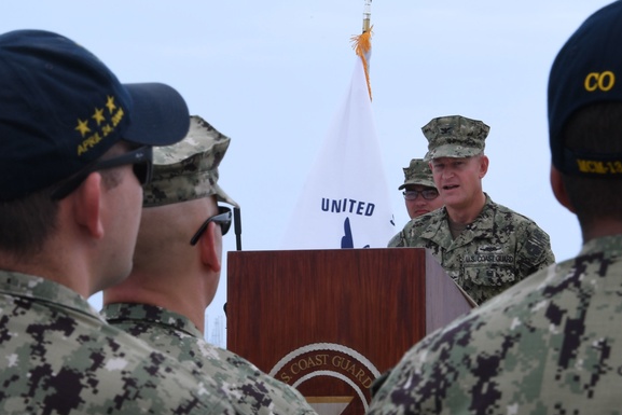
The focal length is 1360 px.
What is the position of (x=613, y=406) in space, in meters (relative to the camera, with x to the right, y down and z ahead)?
(0.40, 0.26, 1.80)

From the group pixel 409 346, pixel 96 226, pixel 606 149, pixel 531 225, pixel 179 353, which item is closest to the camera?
pixel 606 149

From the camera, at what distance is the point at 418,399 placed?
1973 millimetres

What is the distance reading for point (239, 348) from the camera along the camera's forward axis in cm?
424

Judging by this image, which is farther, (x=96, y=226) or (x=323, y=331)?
(x=323, y=331)

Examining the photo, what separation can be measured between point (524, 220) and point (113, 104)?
6.04 meters

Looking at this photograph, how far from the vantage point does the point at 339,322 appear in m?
4.18

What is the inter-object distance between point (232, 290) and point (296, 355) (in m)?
0.30

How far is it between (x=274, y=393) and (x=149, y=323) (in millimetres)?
323

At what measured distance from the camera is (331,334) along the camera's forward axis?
13.7ft

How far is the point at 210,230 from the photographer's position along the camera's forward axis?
308cm

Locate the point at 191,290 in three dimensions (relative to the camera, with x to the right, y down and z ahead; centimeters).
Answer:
(-26, 18, 298)

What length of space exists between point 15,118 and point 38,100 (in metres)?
0.05

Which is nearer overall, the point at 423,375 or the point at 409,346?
the point at 423,375

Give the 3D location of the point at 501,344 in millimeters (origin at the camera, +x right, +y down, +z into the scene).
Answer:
(269, 193, 1925)

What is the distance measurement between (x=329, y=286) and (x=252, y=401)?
1516mm

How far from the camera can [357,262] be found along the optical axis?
13.8ft

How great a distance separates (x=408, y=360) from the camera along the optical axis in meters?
2.08

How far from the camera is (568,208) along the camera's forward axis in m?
2.09

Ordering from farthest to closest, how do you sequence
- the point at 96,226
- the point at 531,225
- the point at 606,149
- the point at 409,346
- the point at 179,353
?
the point at 531,225 → the point at 409,346 → the point at 179,353 → the point at 96,226 → the point at 606,149

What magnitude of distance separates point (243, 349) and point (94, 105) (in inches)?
81.3

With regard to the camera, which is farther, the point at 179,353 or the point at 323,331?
the point at 323,331

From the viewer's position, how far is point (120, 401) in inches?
80.8
